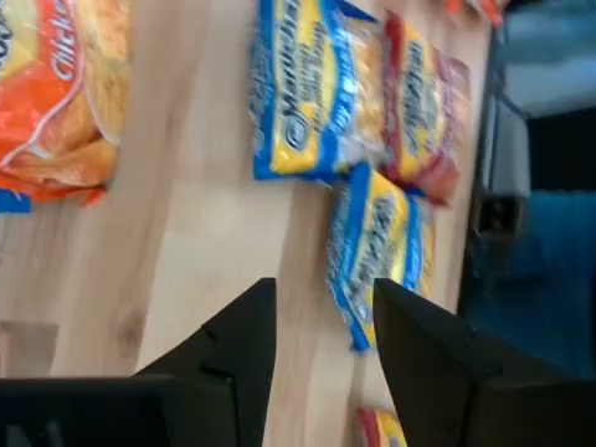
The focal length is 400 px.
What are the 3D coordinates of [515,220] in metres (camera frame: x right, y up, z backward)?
(0.214, 0.003, -0.397)

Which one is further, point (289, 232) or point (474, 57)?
point (474, 57)

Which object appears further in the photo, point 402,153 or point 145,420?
point 402,153

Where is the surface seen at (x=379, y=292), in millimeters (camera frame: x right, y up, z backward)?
(20, -17, -101)

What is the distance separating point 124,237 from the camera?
221 mm

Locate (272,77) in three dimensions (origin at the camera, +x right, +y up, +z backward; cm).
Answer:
(-1.5, 8.5, -23.5)

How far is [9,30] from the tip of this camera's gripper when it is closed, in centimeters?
14.4

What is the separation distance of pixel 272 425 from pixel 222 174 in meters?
0.181

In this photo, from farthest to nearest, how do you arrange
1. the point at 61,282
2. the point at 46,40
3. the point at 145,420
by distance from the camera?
the point at 61,282 > the point at 46,40 > the point at 145,420

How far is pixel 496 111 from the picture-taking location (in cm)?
46.0

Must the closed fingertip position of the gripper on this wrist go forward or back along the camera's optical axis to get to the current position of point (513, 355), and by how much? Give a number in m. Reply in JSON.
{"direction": "back", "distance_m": 0.044}

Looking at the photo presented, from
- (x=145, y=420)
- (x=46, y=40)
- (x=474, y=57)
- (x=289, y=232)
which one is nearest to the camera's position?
(x=145, y=420)

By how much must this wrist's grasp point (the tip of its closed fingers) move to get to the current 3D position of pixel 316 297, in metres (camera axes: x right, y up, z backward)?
(0.006, -0.037, -0.201)

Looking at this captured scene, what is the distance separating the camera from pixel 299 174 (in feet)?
0.830

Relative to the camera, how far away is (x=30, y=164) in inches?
6.16

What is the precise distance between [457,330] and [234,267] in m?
0.204

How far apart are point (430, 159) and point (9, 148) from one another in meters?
0.285

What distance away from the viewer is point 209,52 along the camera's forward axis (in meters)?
0.252

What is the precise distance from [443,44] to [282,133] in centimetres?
27.4

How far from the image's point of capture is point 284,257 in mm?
292

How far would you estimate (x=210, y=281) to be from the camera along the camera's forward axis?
0.835 ft

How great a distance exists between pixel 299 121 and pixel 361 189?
6.9 cm

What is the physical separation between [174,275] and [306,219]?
108 mm

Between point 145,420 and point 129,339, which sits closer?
point 145,420

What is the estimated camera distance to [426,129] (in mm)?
325

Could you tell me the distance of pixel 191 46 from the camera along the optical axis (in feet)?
0.804

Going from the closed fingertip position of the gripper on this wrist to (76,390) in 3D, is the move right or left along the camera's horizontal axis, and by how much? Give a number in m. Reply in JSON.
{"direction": "left", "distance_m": 0.027}
